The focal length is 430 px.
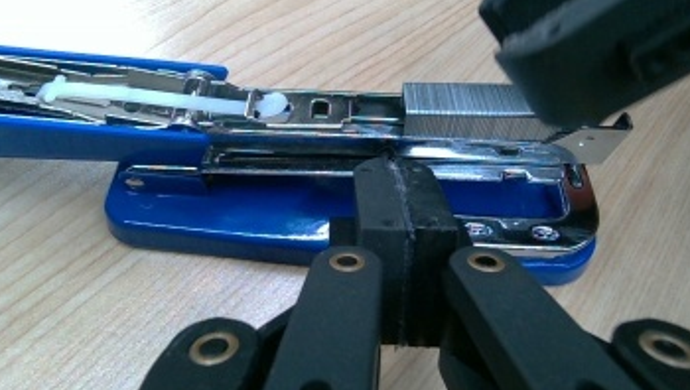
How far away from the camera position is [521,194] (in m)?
0.120

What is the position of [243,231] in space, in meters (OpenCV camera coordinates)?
(-0.026, 0.009, 0.109)

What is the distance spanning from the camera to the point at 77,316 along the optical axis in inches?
4.13

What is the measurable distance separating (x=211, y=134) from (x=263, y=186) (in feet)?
0.067

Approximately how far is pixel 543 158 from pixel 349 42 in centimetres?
9.3

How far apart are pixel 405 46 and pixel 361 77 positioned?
27mm

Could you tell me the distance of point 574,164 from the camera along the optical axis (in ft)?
0.387

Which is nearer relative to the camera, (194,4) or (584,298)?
(584,298)

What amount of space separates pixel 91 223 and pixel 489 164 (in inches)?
4.31

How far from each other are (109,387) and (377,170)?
7.8cm

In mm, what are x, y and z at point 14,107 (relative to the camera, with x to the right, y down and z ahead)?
(-77, -20, 99)

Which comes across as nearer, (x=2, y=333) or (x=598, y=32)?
(x=598, y=32)

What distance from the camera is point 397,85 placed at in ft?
0.522

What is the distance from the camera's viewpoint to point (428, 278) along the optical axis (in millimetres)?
68

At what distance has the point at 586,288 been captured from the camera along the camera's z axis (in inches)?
4.73

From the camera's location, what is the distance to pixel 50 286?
0.355ft

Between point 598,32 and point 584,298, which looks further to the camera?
point 584,298

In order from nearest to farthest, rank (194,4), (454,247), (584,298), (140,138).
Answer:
(454,247) → (140,138) → (584,298) → (194,4)

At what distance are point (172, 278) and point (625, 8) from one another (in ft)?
0.376

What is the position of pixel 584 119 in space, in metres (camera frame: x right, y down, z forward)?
(0.048, -0.015, 0.085)

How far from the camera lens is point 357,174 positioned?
3.31 inches

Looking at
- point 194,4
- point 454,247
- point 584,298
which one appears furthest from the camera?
point 194,4

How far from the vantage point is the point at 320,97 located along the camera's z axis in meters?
0.107
